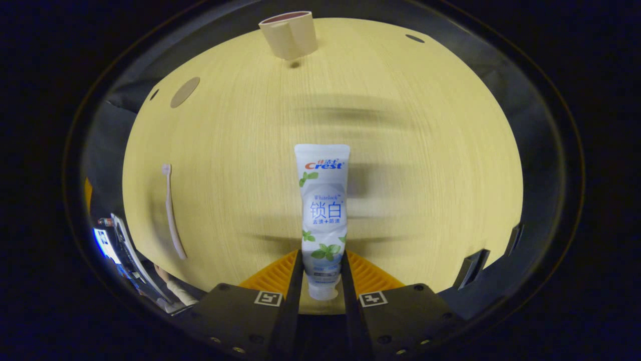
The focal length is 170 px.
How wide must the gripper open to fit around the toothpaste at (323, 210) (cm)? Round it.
3
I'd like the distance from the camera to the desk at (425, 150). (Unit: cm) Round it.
13
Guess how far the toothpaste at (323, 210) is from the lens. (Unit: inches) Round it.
5
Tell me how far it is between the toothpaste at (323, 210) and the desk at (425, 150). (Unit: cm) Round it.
12
